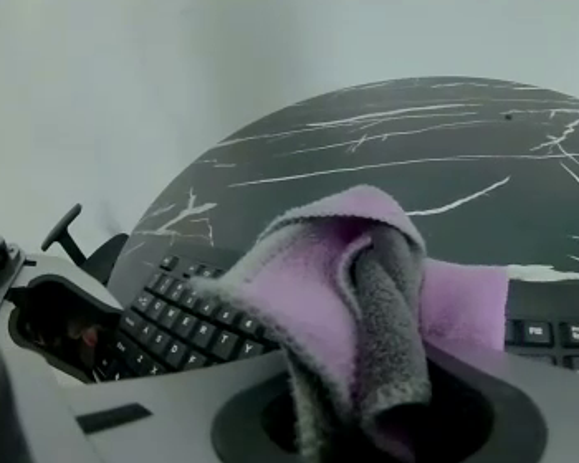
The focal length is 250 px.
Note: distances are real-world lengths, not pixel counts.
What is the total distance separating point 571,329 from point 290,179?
29.3 centimetres

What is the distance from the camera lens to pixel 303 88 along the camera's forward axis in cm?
58.0

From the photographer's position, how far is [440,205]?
0.602 ft

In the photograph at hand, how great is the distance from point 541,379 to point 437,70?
0.664 meters

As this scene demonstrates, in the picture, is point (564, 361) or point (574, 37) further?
point (574, 37)

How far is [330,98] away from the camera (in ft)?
1.700

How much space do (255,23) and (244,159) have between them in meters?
0.380

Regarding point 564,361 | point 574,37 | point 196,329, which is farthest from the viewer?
point 574,37

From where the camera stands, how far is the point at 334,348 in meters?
0.077

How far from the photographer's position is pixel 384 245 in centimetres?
8.9

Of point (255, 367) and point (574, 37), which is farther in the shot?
point (574, 37)

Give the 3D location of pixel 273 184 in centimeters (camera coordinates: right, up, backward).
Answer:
(-2.0, 5.6, -30.8)

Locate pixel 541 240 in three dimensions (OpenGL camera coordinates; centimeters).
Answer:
(17.8, -1.0, -11.9)

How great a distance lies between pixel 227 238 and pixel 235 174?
0.140 meters

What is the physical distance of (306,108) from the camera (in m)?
0.505

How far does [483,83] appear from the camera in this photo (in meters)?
0.363

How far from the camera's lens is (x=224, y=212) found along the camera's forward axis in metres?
0.301

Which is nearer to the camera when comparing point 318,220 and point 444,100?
point 318,220

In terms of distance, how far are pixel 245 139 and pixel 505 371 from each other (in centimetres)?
49.3

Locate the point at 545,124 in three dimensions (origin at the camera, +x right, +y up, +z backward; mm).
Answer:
(341, 152, -204)

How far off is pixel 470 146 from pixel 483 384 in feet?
0.905

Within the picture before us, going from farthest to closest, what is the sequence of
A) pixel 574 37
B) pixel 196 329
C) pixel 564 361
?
pixel 574 37 → pixel 196 329 → pixel 564 361

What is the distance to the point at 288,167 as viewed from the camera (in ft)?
1.073
